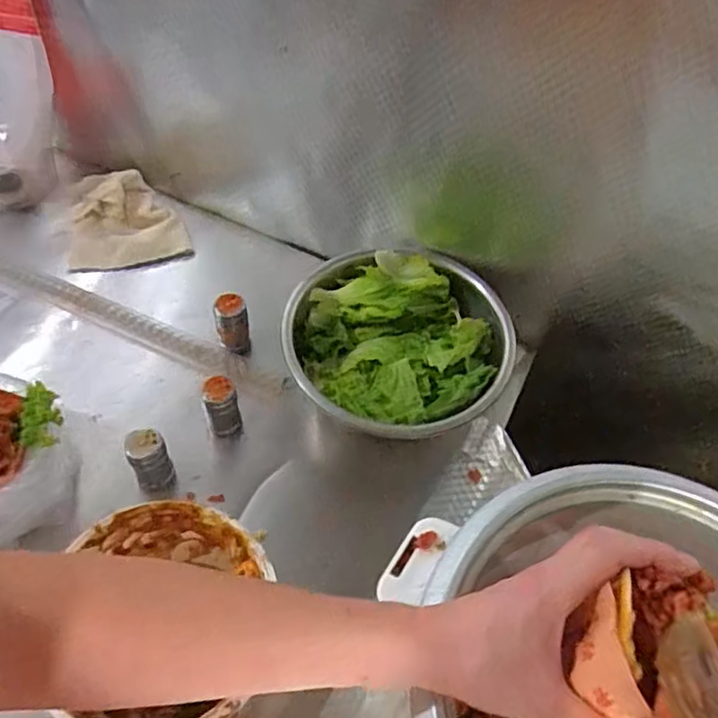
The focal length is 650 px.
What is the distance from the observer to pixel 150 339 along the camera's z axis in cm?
86.0

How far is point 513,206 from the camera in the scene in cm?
79.4

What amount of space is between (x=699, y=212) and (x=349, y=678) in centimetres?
56.1

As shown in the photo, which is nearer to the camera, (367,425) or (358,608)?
(358,608)

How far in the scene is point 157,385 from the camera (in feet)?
2.725

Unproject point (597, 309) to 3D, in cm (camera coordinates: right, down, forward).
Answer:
(28.8, -6.0, 79.0)

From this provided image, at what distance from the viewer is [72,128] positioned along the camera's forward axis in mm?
1059

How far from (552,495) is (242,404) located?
1.421ft

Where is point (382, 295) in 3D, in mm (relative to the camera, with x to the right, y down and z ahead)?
(30, -80, 824)

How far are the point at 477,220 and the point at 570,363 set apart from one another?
21.6cm

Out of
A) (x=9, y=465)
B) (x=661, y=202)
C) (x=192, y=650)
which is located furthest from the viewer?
(x=661, y=202)

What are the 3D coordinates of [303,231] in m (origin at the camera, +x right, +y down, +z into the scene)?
(-0.078, -0.180, 0.921)

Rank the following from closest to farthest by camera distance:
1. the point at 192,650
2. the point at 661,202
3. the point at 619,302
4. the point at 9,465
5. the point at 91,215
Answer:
the point at 192,650 < the point at 9,465 < the point at 661,202 < the point at 619,302 < the point at 91,215

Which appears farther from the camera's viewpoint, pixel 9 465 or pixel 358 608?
pixel 9 465

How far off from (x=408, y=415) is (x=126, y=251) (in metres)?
0.480

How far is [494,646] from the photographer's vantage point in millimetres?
366

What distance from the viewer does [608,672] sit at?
354 millimetres

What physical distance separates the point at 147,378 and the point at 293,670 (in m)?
0.539

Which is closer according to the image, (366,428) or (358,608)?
(358,608)

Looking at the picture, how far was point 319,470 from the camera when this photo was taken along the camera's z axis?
784 millimetres

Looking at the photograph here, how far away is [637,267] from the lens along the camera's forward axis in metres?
0.743

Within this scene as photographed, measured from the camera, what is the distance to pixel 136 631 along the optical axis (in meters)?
0.347

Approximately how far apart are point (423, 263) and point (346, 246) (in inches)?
4.87
